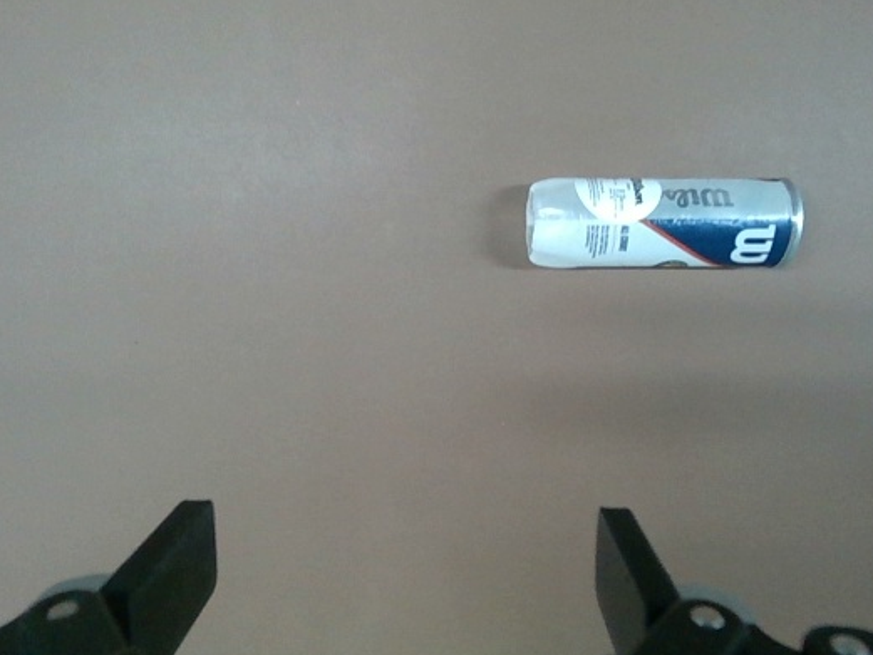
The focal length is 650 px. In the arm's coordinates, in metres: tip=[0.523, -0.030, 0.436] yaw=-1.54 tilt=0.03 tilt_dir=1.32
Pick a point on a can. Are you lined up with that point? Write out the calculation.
Can: pixel (585, 220)
Spot straight below the gripper: (450, 327)
Error right in the picture: about 0.111 m
Error up in the picture: about 0.094 m
Picture right, in the arm's axes = (cos(yaw), sin(yaw)) = (cos(-1.54), sin(-1.54)) = (0.031, -1.000)
Picture up, in the arm's axes = (-sin(yaw), cos(yaw)) = (1.000, 0.031)
Move = error right * picture right + error up * picture up = 0.111 * (0.031, -1.000) + 0.094 * (1.000, 0.031) = (0.097, -0.108) m
Target = tip + move = (0.523, -0.030) + (0.097, -0.108) = (0.620, -0.138) m
Distance to move = sqrt(0.097^2 + (-0.108)^2) = 0.145 m
Lined up (within 0.02 m)? 0.145 >= 0.02, so no
